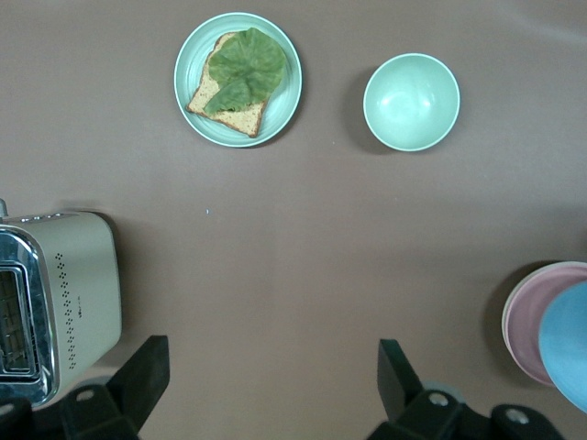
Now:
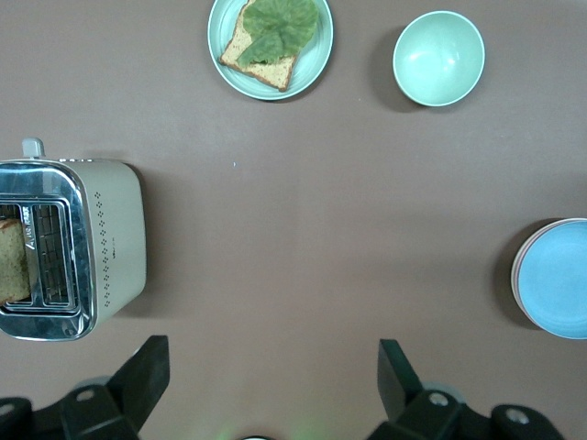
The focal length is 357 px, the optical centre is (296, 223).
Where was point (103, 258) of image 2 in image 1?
[66, 320]
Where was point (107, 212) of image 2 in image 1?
[71, 271]
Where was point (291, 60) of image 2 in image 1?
[259, 106]
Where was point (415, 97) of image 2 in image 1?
[390, 142]
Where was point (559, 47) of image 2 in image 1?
[540, 83]
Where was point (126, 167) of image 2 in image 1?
[97, 218]
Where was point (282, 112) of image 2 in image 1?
[253, 158]
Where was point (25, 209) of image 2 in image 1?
out of view
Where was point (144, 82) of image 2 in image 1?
[114, 132]
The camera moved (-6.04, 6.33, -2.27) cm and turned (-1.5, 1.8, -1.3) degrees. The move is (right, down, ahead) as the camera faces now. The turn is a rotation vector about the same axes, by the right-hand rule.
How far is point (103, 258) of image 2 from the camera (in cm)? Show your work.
Match in image 1: (66, 320)
Lens distortion: small
Without the rotation = (66, 320) rotated by (1.5, -1.8, 1.3) degrees = (49, 307)
Parallax in x = 49 - 103 = -54 px
Pixels from centre = 49 - 296 = -247 px
Depth = (focal length · move right - pixels from centre · move ahead) / parallax = (357 · (-6.04) - (-247) · (-2.27)) / (-54) = (-2156.28 - 560.69) / (-54) = -2716.97 / (-54) = 50.3 cm
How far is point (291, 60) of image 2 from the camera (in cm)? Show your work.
Match in image 1: (259, 106)
Lens distortion: small
Without the rotation = (259, 106) rotated by (1.5, -1.8, 1.3) degrees = (250, 94)
Parallax in x = 250 - 291 = -41 px
Pixels from centre = 250 - 296 = -46 px
Depth = (focal length · move right - pixels from centre · move ahead) / parallax = (357 · (-6.04) - (-46) · (-2.27)) / (-41) = (-2156.28 - 104.42) / (-41) = -2260.7 / (-41) = 55.1 cm
